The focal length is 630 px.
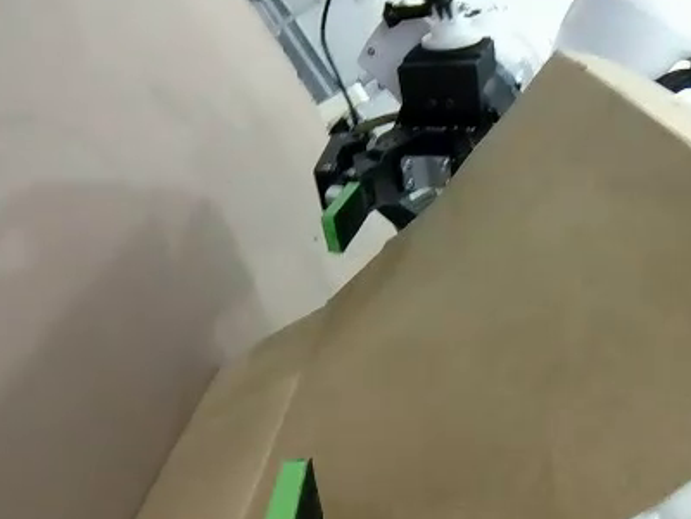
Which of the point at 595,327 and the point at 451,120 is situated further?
the point at 451,120

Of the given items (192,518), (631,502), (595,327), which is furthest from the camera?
(192,518)

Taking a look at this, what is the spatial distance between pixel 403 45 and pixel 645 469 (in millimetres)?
363

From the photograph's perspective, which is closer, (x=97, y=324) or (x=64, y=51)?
(x=97, y=324)

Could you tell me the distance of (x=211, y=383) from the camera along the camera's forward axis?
349mm

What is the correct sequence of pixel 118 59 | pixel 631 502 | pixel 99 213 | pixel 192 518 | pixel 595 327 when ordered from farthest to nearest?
pixel 118 59, pixel 99 213, pixel 192 518, pixel 595 327, pixel 631 502

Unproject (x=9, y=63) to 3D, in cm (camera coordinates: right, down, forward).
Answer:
(-19.5, -11.6, 31.6)

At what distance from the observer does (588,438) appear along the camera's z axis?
9.8cm

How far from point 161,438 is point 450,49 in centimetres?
28.4

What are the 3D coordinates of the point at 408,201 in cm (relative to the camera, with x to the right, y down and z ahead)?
(3.8, -3.6, 38.3)

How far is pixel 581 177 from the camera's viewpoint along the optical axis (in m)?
0.154

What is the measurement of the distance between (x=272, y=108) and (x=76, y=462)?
46.6cm

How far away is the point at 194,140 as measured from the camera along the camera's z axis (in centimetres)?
47.0

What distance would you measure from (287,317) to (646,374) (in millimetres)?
387

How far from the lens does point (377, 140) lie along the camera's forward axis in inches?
15.37

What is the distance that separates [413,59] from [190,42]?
0.257 metres

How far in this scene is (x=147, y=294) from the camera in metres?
0.344

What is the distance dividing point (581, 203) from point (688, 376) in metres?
0.067

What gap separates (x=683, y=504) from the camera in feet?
2.066

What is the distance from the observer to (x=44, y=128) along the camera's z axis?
12.76 inches

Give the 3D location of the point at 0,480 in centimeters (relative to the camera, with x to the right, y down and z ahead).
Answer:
(-13.7, 8.2, 21.0)

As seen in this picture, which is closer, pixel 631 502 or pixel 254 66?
pixel 631 502

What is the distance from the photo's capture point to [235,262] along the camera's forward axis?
441 millimetres
